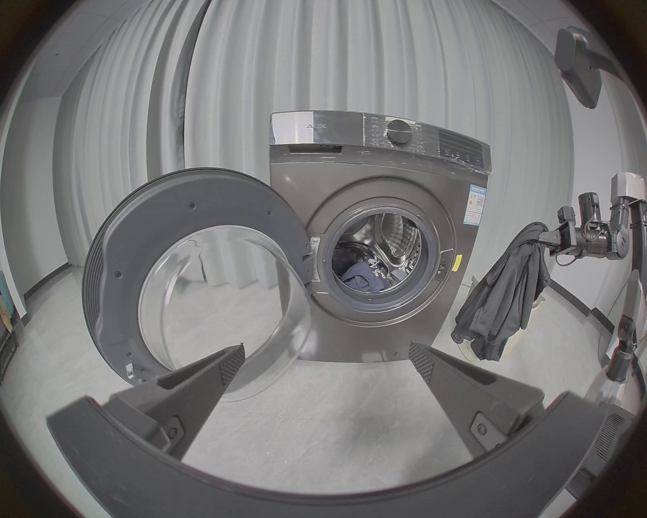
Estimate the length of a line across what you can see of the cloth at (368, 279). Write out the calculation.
Actual span ≈ 14.9 cm
Opposite edges: (348, 269), (384, 288)
Span in pixels = sqrt((384 - 348)^2 + (288 - 269)^2) = 41 px
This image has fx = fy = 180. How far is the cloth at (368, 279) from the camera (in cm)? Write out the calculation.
Depth = focal length * actual span / span in pixels = 180 * 14.9 / 41 = 65.4 cm
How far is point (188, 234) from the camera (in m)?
0.201
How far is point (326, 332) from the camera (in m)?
0.588
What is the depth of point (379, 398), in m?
0.522
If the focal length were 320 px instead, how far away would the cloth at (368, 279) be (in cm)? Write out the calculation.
Depth = focal length * actual span / span in pixels = 320 * 14.9 / 41 = 116.3 cm
